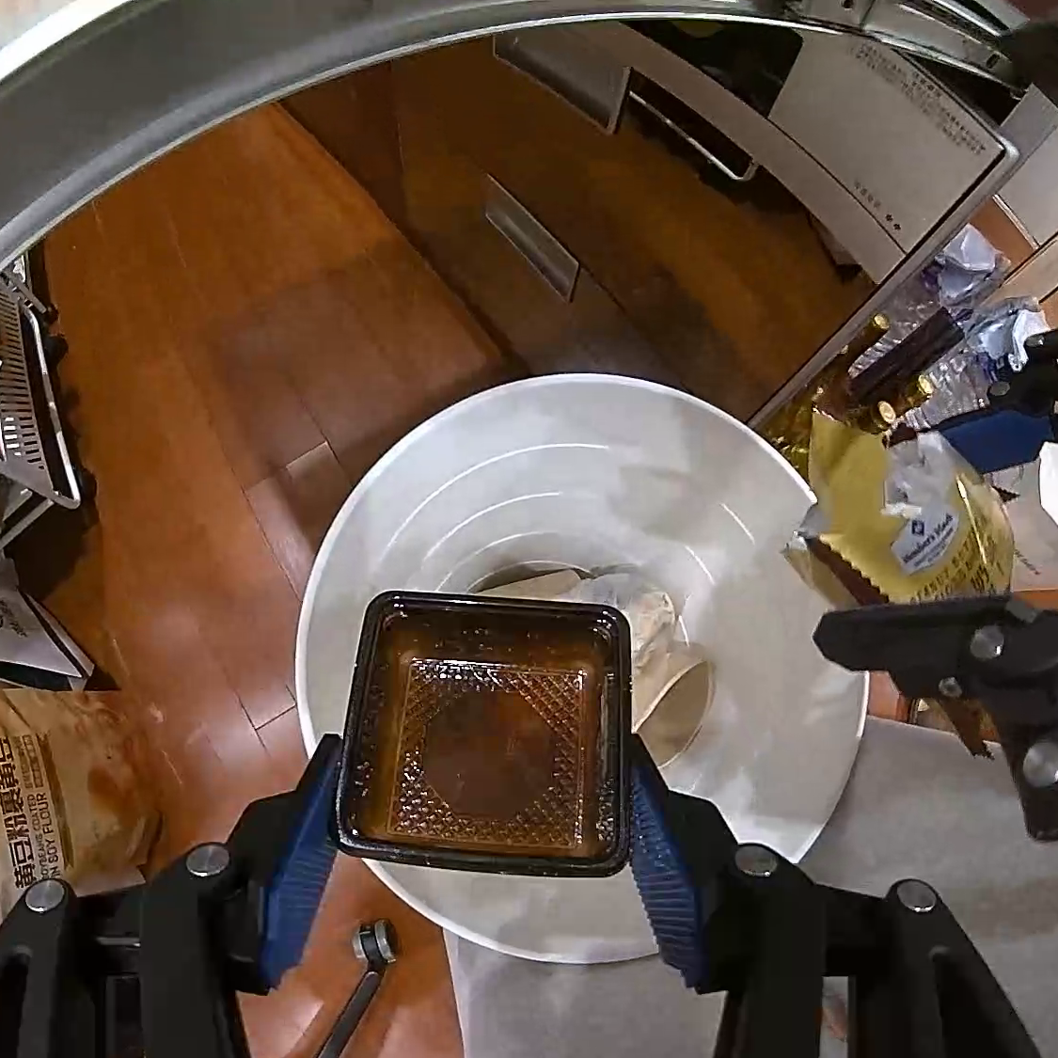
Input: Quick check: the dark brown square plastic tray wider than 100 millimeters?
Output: No.
